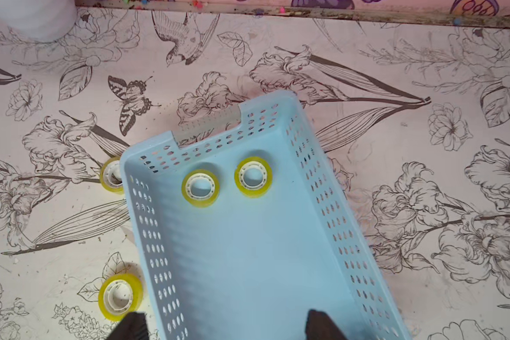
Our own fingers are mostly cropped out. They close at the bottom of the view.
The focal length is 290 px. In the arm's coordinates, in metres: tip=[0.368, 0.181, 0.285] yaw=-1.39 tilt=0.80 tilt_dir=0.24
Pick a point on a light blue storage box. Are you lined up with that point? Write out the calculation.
Light blue storage box: at (246, 261)
Spot straight below the gripper: (240, 288)
Gap right in the image ≈ 0.007 m
Gap up in the image ≈ 0.029 m
Image right, in the arm's axes = (cos(yaw), sin(yaw)) = (cos(-1.39), sin(-1.39)) = (0.180, -0.984)
Image up, in the arm's axes = (-sin(yaw), cos(yaw)) = (0.984, 0.180)
Move = gap right × image right + gap up × image up = 0.007 × (0.180, -0.984) + 0.029 × (0.984, 0.180) = (0.030, -0.002) m
New position = tip + move = (0.368, 0.181) + (0.030, -0.002) = (0.398, 0.179) m
Length of the move = √(0.030² + (-0.002)²) = 0.030 m
Lined up (within 0.02 m)? 0.030 ≥ 0.02, so no
